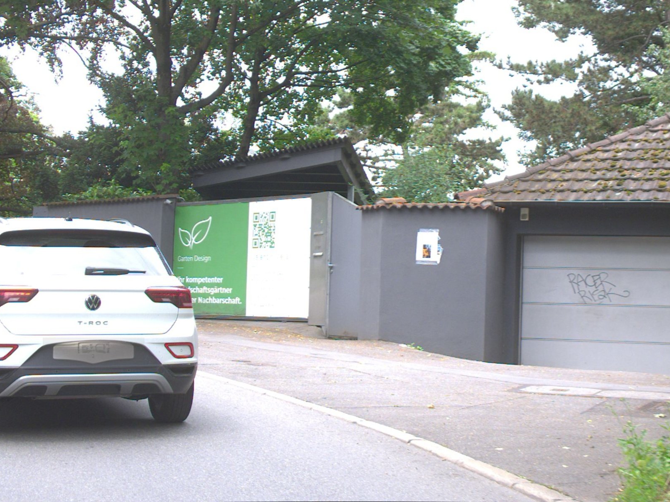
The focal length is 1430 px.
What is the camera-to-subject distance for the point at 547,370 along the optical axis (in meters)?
17.1

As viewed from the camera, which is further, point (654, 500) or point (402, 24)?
point (402, 24)

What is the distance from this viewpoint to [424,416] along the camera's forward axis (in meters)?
11.8

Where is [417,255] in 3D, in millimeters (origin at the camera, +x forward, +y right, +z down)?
(19634, 1128, 57)

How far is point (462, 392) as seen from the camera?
13.9m

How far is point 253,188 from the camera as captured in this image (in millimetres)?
26182

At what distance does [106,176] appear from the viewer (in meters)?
31.9

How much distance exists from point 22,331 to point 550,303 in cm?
1193

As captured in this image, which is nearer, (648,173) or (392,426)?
(392,426)

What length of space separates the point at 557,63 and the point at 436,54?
3340 millimetres

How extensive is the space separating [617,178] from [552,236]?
1.20 metres

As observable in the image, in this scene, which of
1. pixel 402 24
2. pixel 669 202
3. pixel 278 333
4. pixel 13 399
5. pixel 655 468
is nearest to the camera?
pixel 655 468

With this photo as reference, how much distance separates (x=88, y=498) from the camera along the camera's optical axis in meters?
8.23

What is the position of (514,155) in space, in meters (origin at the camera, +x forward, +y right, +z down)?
(45.02, 5.62, -2.97)

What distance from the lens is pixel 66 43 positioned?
130 feet

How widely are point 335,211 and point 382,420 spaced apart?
34.9 feet

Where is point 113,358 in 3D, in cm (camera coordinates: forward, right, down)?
(952, -147, 71)

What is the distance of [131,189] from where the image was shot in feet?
94.3

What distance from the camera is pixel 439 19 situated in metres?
25.9

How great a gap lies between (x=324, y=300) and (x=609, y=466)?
12844 millimetres

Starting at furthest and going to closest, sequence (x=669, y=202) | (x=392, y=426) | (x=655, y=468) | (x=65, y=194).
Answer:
(x=65, y=194) → (x=669, y=202) → (x=392, y=426) → (x=655, y=468)

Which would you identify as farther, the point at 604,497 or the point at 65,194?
the point at 65,194

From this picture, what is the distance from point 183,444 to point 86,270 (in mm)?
1406
